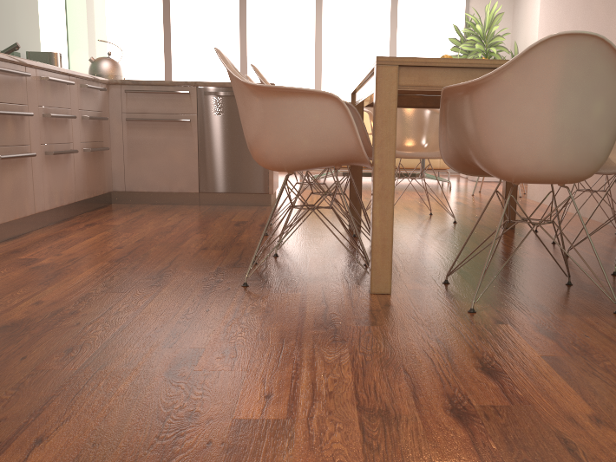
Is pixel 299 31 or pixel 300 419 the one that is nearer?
pixel 300 419

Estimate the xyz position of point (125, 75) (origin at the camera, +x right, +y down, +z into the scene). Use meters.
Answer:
(-2.47, -2.09, 10.80)

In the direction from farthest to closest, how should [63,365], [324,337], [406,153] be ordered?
[406,153]
[324,337]
[63,365]

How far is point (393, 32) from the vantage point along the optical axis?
10657 millimetres

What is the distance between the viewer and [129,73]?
35.4 ft

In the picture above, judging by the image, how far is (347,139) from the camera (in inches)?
108

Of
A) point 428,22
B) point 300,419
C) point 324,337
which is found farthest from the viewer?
point 428,22

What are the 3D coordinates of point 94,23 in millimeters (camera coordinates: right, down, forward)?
(-2138, -2069, 8046)

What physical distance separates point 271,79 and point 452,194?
4.32m

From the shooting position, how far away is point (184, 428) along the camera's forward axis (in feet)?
4.77

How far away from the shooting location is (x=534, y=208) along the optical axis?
237 inches

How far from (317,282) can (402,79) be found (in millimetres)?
813

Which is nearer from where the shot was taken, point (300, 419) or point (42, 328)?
point (300, 419)

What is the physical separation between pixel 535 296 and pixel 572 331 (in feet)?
1.64

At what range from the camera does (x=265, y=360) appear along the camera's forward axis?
1.90m

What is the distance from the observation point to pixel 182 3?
10.7m

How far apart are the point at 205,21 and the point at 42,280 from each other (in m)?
8.36

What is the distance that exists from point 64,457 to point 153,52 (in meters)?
9.97

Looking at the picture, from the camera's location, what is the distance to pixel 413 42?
10.7 meters

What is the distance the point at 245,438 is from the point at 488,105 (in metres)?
1.43

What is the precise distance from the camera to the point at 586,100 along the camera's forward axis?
2.31 meters

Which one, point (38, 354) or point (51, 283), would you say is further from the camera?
point (51, 283)

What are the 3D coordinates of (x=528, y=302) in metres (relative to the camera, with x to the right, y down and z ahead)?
(0.76, 0.24, 2.60)
